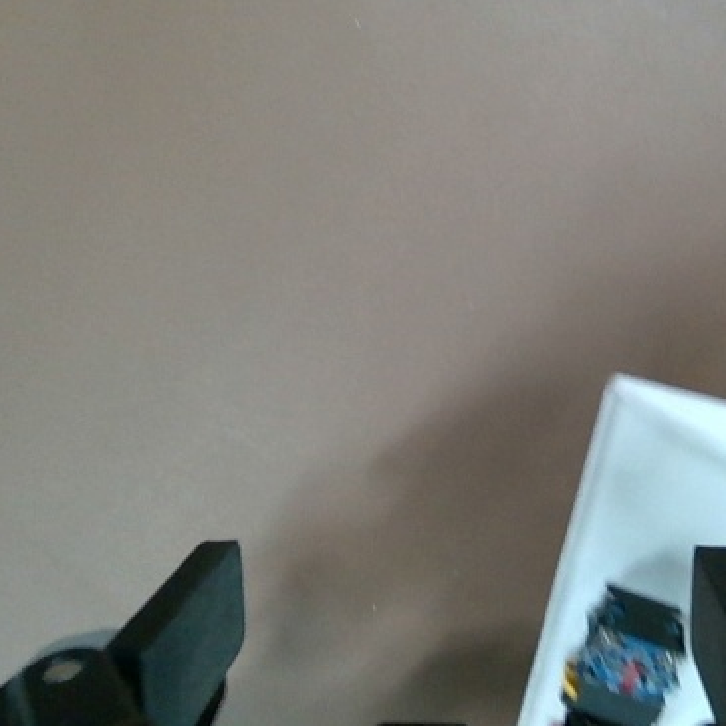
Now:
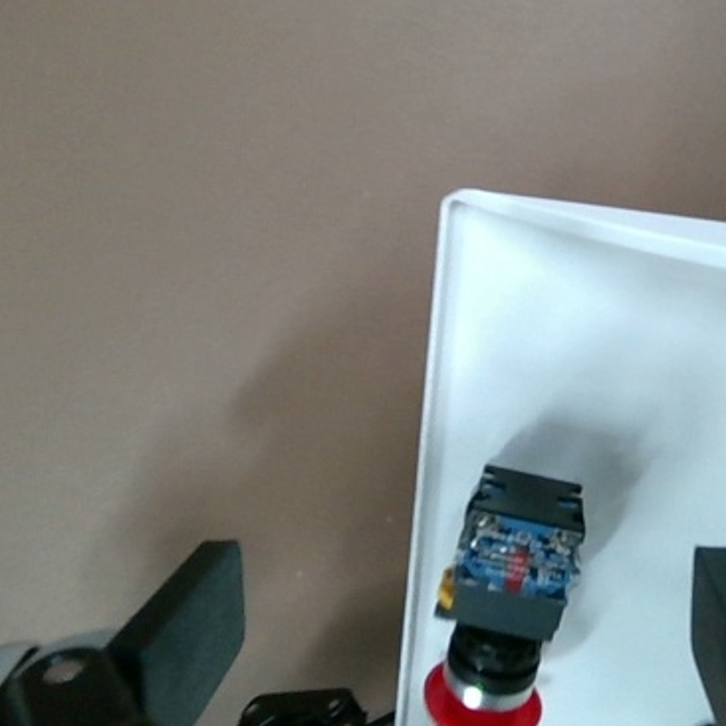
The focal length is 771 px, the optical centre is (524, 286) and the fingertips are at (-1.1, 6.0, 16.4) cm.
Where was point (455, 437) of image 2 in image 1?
[587, 561]
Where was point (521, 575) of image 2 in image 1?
[633, 681]
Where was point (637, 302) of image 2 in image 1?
out of view
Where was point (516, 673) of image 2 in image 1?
out of view
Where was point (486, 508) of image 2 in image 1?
[611, 625]
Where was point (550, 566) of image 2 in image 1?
[657, 677]
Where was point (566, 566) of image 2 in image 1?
[669, 679]
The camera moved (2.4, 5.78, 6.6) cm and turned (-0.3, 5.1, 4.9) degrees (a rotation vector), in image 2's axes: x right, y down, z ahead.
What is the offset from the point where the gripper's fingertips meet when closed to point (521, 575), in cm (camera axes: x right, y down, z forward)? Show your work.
Match in image 1: (633, 681)
Lens distortion: small
Without the rotation = (633, 681) rotated by (0.3, -5.1, -4.9) degrees = (596, 664)
Shift in y = 664 − 575 = 89 px
Pixels from centre = 664 − 286 = 378 px
Depth = (focal length × move down − pixels from centre × move ahead) / shift = (771 × 5.78 − 378 × 6.6) / 89 = (4456.38 − 2494.8) / 89 = 1961.58 / 89 = 22.0 cm
Right of the camera = (x − centre x) × depth / focal length = (521 − 524) × 22.0 / 771 = -0.1 cm
Down from the camera = (y − centre y) × depth / focal length = (575 − 286) × 22.0 / 771 = 8.2 cm
Offset = (right, down, depth) − fingertips = (-0.1, 8.2, 22.0) − (-1.1, 6.0, 16.4) = (1.0, 2.2, 5.6) cm
Between the fingers? no
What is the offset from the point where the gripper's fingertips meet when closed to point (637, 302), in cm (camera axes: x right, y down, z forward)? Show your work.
Match in image 1: out of view, so can't triangulate
Estimated depth ≈ 22.1 cm
Right of the camera = (x − centre x) × depth / focal length = (637 − 524) × 22.1 / 771 = 3.2 cm
Down from the camera = (y − centre y) × depth / focal length = (302 − 286) × 22.1 / 771 = 0.5 cm
Offset = (right, down, depth) − fingertips = (3.2, 0.5, 22.1) − (-1.1, 6.0, 16.4) = (4.3, -5.5, 5.7) cm
Between the fingers? no
